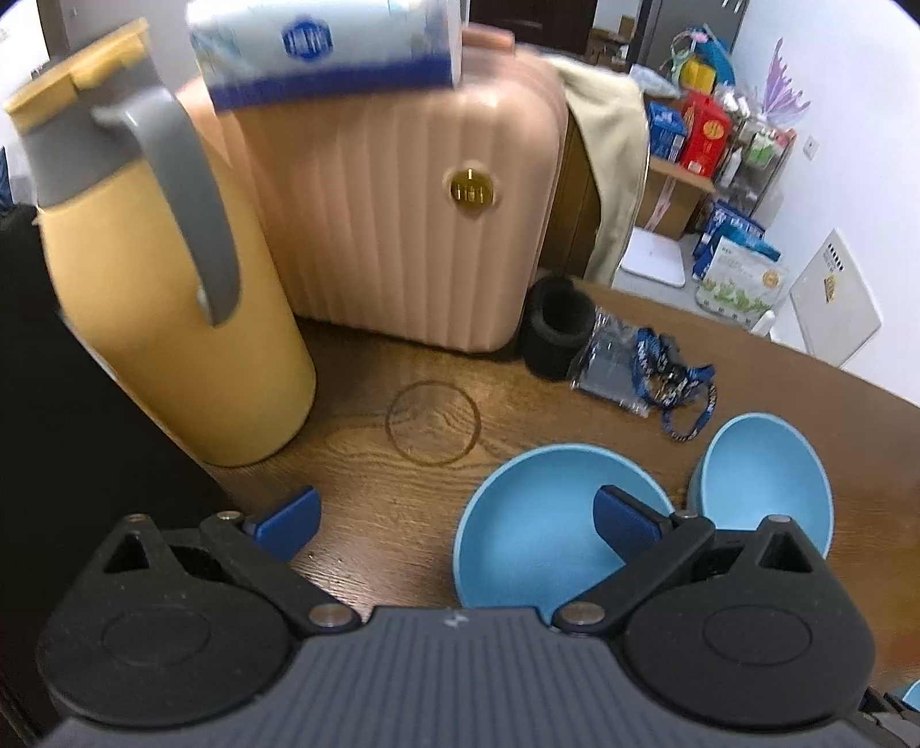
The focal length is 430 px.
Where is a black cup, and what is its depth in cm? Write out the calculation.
Pixel: (555, 328)
Edges: (540, 378), (570, 279)
Size in pixels = √((570 − 540)² + (378 − 279)²) = 103 px
True size ≈ 8.9 cm
Distance from the camera = focal length × true size ÷ size in pixels = 430 × 8.9 ÷ 103 = 37.2 cm
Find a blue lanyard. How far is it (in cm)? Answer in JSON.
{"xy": [650, 368], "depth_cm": 36.8}
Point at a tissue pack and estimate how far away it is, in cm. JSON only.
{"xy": [327, 45], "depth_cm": 14.9}
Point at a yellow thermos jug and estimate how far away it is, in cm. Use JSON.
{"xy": [167, 276], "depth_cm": 16.1}
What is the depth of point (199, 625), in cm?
4.8
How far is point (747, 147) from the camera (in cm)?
122.3
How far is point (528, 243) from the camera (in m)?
0.262
